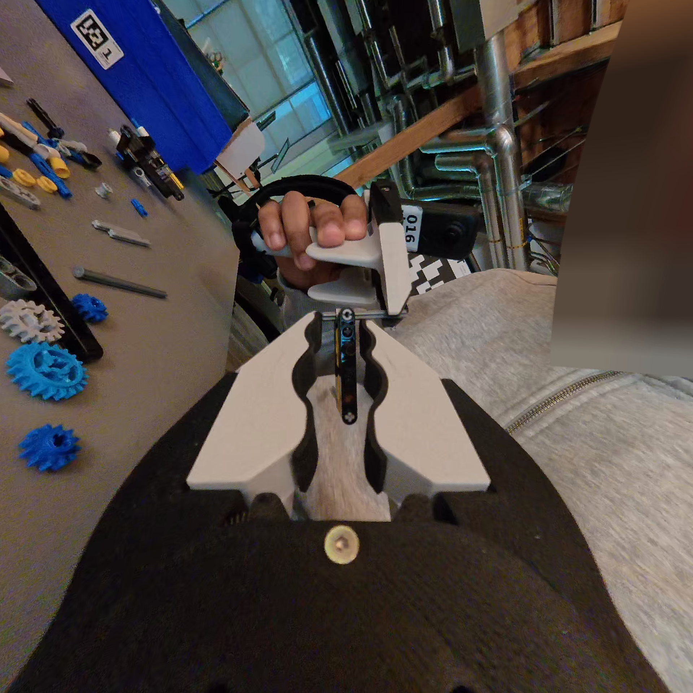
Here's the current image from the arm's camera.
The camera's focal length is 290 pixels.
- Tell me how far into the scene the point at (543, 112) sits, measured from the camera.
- 2.737 meters.
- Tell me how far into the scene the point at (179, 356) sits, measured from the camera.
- 0.182 meters.
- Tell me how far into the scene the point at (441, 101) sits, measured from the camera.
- 3.214 meters.
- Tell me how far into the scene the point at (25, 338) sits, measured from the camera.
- 0.100 meters.
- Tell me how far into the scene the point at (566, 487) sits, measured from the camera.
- 0.171 meters.
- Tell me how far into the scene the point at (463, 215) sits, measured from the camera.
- 0.247 meters.
